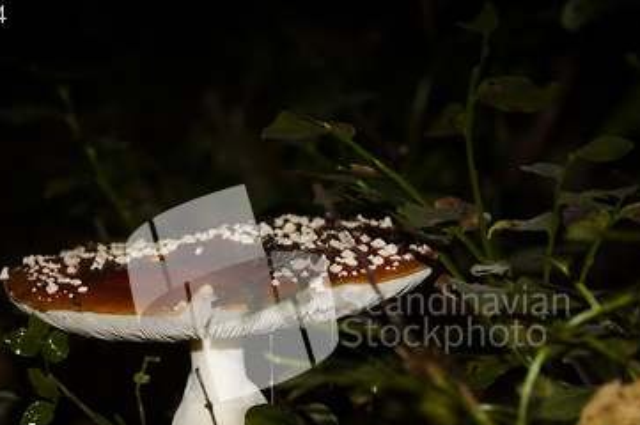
| the fly agaric mushroom at pixel x=220, y=321 camera distance (mm) | 165 |
